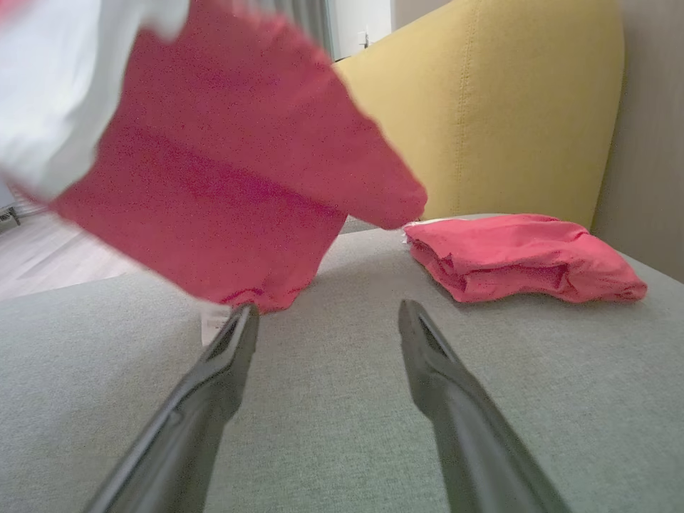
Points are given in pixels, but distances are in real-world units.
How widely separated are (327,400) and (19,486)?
0.617ft

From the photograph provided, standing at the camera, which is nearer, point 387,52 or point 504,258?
point 504,258

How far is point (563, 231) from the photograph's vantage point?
348mm

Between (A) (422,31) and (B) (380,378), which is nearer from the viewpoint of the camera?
(B) (380,378)

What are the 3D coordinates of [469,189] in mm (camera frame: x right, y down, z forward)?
(218, -114, 623)

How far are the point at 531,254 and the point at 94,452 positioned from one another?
12.98 inches

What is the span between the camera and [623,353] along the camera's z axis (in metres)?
0.24

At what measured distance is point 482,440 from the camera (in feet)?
0.21

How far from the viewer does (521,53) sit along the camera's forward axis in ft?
1.78

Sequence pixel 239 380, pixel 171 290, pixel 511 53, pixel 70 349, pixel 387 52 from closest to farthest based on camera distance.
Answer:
pixel 239 380 → pixel 70 349 → pixel 171 290 → pixel 511 53 → pixel 387 52

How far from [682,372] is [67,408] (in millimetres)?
413

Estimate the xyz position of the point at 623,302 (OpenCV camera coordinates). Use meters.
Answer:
(0.228, 0.037, 0.288)

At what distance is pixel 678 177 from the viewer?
1.799ft

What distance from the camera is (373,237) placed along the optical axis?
1.508 feet

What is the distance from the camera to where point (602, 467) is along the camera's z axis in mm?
173

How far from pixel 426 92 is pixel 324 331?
532 millimetres

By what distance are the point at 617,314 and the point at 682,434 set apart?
107mm

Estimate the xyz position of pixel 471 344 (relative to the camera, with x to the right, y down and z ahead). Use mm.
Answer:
(93, 64, 254)

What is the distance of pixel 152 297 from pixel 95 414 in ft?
0.51

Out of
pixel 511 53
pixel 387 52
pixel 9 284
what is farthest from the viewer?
pixel 9 284

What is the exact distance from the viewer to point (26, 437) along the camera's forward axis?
205mm

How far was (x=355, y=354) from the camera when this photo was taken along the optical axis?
0.25 metres
